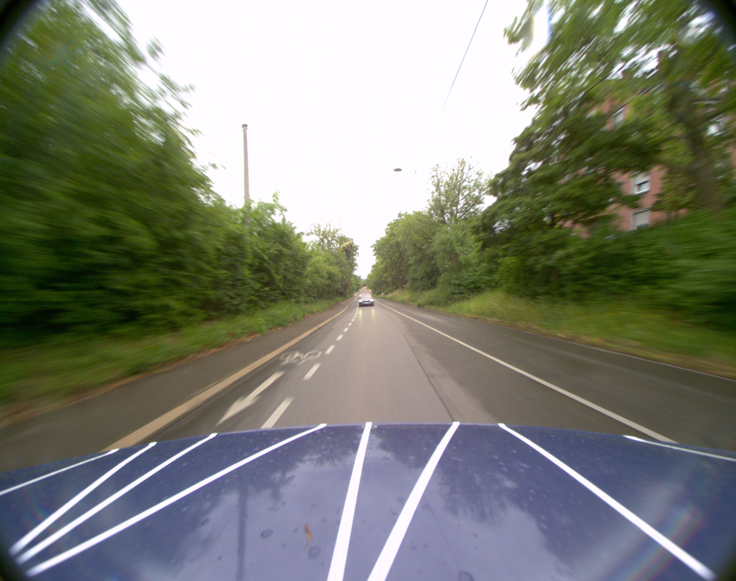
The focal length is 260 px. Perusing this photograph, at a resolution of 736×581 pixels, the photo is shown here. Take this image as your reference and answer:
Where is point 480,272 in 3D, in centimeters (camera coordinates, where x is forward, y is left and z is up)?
(1919, -821, 156)

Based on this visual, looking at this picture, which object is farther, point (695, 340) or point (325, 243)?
point (325, 243)

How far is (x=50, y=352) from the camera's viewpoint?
425cm

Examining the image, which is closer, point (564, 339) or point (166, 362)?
point (166, 362)

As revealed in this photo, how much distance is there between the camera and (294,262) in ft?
49.9

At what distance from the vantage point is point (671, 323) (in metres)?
6.67

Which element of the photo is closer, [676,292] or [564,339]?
[676,292]

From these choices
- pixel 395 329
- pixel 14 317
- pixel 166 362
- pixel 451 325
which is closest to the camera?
pixel 14 317

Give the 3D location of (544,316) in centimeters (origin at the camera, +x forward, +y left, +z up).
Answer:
(995, -675, -90)

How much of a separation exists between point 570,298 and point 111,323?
517 inches

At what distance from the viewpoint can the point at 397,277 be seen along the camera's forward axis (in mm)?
56788

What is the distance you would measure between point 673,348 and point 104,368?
11.3 m

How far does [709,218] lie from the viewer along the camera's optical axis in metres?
7.67

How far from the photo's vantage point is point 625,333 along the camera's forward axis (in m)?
7.15

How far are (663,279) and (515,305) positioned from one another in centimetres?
627

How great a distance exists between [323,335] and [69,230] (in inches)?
294

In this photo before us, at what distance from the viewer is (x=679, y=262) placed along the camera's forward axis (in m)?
6.23

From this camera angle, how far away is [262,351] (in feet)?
24.2

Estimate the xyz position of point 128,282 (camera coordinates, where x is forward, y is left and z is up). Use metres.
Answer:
(5.13, 4.78, 0.20)

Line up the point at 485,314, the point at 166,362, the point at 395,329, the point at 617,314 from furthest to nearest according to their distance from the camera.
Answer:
the point at 485,314 → the point at 395,329 → the point at 617,314 → the point at 166,362

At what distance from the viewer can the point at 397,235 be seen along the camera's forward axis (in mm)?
49041

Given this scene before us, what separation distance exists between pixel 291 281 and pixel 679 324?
15.4 m

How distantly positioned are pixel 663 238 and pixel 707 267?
195 cm
